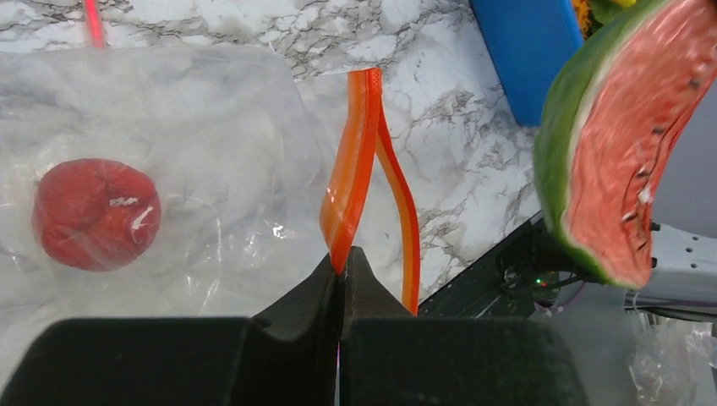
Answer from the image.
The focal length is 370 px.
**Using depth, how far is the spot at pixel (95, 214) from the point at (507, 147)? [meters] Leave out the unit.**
0.505

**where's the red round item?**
It's inside the clear plastic bag.

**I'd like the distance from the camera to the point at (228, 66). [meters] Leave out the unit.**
0.312

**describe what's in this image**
A wrist-camera view of a black gripper at a clear bag with an orange edge and a red round item inside, on a marbled surface, with a watermelon slice-like object and a blue container at the right.

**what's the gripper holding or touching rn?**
It looks to have the orange-edged opening of a clear plastic bag between its black fingers.

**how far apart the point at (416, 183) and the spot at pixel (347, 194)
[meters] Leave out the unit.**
0.324

